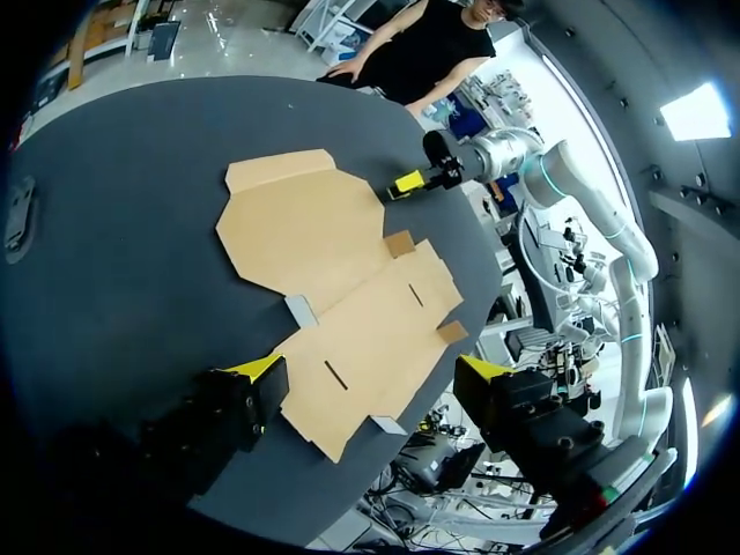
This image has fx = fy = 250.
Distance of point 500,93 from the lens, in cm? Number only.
318
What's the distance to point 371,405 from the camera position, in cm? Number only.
27
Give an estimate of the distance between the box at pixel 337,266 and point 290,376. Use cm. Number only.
15
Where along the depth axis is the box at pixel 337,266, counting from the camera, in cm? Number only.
31
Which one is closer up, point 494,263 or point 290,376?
point 290,376
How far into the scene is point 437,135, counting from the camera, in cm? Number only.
39
